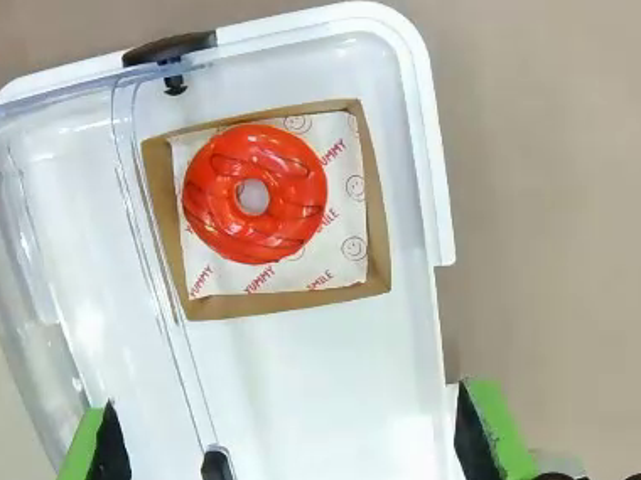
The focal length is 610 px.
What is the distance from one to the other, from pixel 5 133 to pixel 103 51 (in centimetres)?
9.3

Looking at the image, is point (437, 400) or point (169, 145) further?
point (437, 400)

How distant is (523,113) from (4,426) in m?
1.715

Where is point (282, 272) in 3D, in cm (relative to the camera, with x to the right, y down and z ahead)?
(-2.6, 2.2, 42.3)

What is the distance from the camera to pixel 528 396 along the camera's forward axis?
47.5 centimetres

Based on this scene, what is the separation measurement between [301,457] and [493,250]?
228 millimetres

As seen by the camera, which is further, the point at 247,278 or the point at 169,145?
the point at 247,278

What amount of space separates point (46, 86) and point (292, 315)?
0.238 metres

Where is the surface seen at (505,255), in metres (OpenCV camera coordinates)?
(0.135, 0.012, 0.434)

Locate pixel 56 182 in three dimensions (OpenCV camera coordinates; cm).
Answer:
(-19.0, -4.1, 41.2)

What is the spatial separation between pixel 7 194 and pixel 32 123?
5.5 cm

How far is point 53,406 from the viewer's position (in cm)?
42.6

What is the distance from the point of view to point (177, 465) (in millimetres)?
495

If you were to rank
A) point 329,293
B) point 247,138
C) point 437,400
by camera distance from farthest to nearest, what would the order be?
1. point 437,400
2. point 329,293
3. point 247,138

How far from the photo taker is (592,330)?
456mm

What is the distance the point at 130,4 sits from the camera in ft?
1.232

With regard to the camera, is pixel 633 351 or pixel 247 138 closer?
pixel 247 138

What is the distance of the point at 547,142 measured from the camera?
407mm

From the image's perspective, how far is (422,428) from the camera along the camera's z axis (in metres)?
0.473

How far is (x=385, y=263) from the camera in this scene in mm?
414

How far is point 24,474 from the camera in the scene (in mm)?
1636

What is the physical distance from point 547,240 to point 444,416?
155 millimetres

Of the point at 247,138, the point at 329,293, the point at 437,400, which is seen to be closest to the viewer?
the point at 247,138
